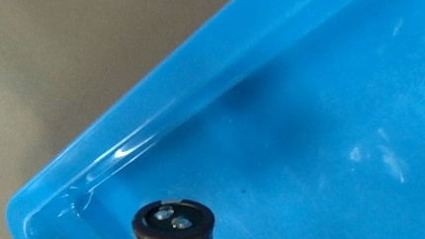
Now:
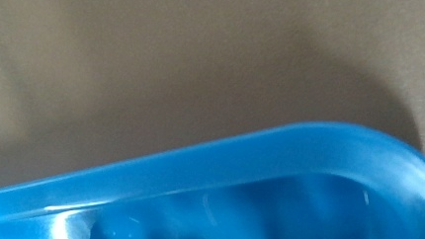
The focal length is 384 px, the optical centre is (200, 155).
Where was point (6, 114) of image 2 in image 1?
[75, 64]
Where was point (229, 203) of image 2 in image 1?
[330, 50]
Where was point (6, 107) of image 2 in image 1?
[73, 56]
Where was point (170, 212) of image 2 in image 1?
[268, 91]
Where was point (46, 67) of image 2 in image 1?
out of view
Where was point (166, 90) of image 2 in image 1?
out of view
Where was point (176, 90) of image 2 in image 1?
out of view
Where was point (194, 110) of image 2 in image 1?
out of view
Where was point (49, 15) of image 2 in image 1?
out of view
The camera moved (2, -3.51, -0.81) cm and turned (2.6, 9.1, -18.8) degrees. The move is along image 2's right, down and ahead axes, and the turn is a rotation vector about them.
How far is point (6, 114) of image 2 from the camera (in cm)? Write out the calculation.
Same point in image 1: (75, 64)
Lens distortion: small
Corrected for the turn = (75, 64) rotated by (-2.6, -9.1, 18.8) degrees = (43, 30)
Parallax in y = 30 - 114 = -84 px
Pixels from centre = 30 - 155 = -125 px
Depth = (focal length * move down - pixels from centre * move ahead) / parallax = (384 * (-3.51) - (-125) * (-0.81)) / (-84) = (-1347.84 - 101.25) / (-84) = -1449.09 / (-84) = 17.3 cm
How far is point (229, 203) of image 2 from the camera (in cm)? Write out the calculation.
Same point in image 1: (330, 50)
Lens distortion: small
Corrected for the turn = (330, 50) rotated by (-2.6, -9.1, 18.8) degrees = (287, 108)
Parallax in y = 108 - 203 = -95 px
Pixels from centre = 108 - 155 = -47 px
Depth = (focal length * move down - pixels from centre * move ahead) / parallax = (384 * (-3.51) - (-47) * (-0.81)) / (-95) = (-1347.84 - 38.07) / (-95) = -1385.91 / (-95) = 14.6 cm
